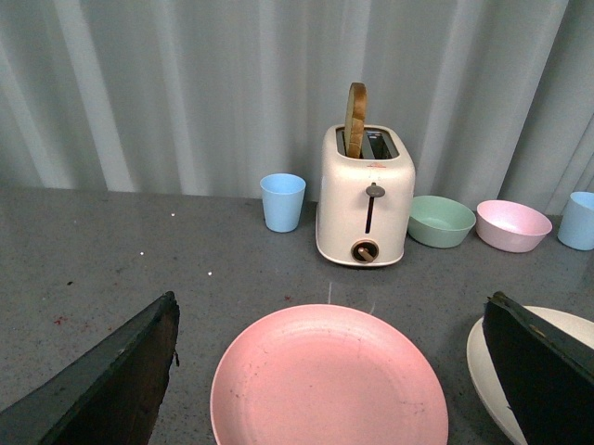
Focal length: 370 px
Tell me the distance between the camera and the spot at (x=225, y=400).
36.6 cm
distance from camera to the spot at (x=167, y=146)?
72.8 cm
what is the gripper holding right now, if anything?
nothing, it's empty
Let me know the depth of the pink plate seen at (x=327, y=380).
40.3 cm
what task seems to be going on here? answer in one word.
toasting
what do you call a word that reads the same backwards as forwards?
it's called a palindrome.
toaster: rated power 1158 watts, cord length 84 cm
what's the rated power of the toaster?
1158 watts
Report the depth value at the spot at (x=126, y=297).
50.4 cm
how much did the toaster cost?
i can't tell the price of the toaster from a photo.
